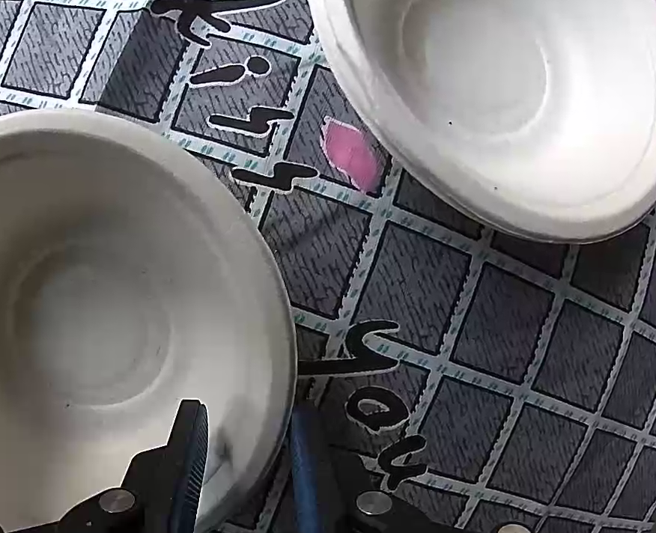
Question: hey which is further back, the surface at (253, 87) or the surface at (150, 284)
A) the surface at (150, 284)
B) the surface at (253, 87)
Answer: B) the surface at (253, 87)

